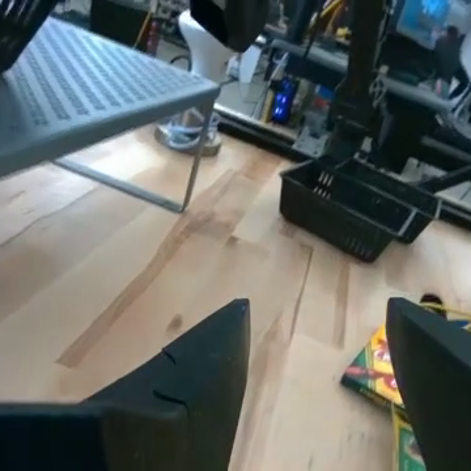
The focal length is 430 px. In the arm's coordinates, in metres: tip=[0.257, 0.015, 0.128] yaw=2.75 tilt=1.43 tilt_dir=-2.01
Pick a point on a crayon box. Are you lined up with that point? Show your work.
Crayon box: at (378, 366)
Spot straight below the gripper: below the picture
Gap right in the picture ≈ 0.112 m
Gap up in the picture ≈ 0.148 m
Picture right, in the arm's axes = (cos(yaw), sin(yaw)) = (cos(2.75), sin(2.75)) = (-0.924, 0.382)
Picture up, in the arm's axes = (-sin(yaw), cos(yaw)) = (-0.382, -0.924)
Move = gap right × picture right + gap up × picture up = 0.112 × (-0.924, 0.382) + 0.148 × (-0.382, -0.924) = (-0.160, -0.094) m
New position = tip + move = (0.257, 0.015) + (-0.160, -0.094) = (0.097, -0.079) m
Distance to move = √((-0.160)² + (-0.094)²) = 0.186 m
Lined up (within 0.02 m)? 0.186 ≥ 0.02, so no
